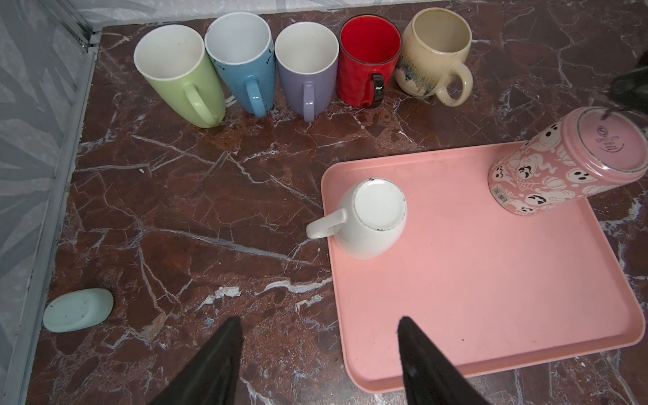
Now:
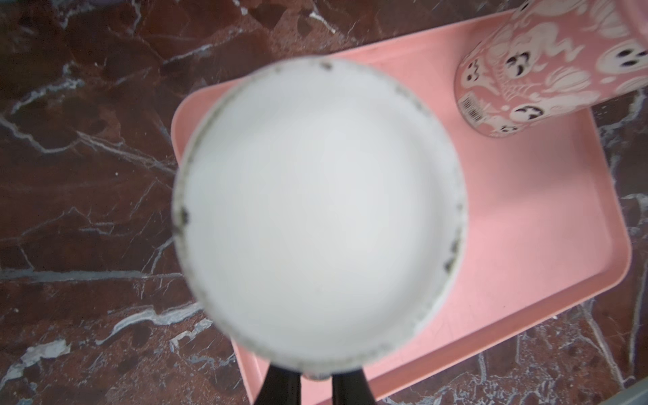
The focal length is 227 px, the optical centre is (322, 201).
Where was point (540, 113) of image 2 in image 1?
[544, 201]
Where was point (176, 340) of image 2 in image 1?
[299, 304]
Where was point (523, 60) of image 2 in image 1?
[528, 170]
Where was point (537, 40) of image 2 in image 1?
[534, 161]
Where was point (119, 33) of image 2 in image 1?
[299, 131]
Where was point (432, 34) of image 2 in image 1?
[472, 149]
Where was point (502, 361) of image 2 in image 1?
[537, 391]
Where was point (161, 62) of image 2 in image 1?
[317, 147]
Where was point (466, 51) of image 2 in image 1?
[495, 160]
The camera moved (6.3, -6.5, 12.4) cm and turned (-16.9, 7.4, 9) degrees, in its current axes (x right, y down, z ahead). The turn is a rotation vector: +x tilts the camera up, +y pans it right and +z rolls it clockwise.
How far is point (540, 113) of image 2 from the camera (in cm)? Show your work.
Same point in image 1: (544, 201)
Lens distortion: small
Without the rotation = (544, 201) rotated by (16.9, -7.4, -9) degrees = (497, 104)
Disparity in x = 497 − 540 = -43 px
Pixels from centre = 497 − 322 = 175 px
Depth = (focal length × move right − pixels from centre × move ahead) / disparity = (227 × 6.3 − 175 × 12.4) / (-43) = (1430.1 − 2170) / (-43) = -739.9 / (-43) = 17.2 cm
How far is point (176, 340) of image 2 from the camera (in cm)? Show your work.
Same point in image 1: (299, 304)
Lens distortion: small, but non-square pixels can throw off triangulation
Depth ≈ 18.4 cm
